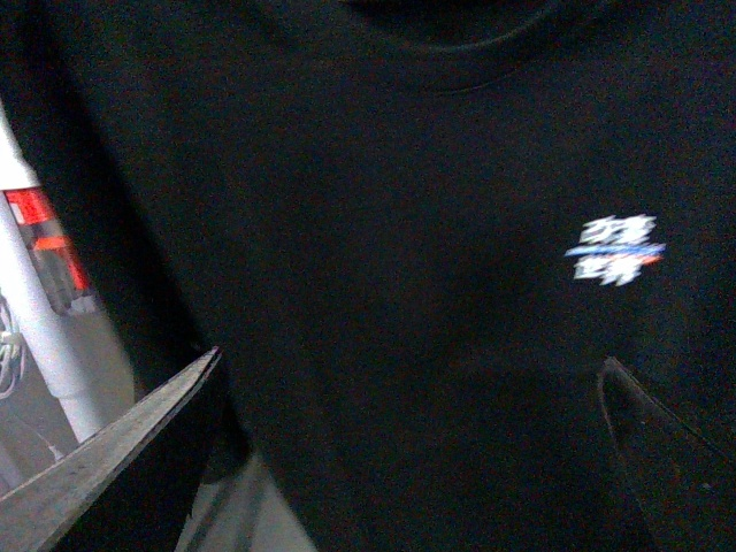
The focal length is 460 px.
Need depth of the logo at pixel (615, 250) from the camera.
a. 9.4 in
b. 42.9 in
c. 20.0 in
d. 4.4 in
a.
Tell me how far into the scene point (499, 58) sits, measured from the camera.
a. 12.0 in
b. 2.8 in
c. 7.4 in
d. 4.6 in
c.
What is the distance between the camera and point (470, 89)?
a. 5.4 in
b. 7.8 in
b.
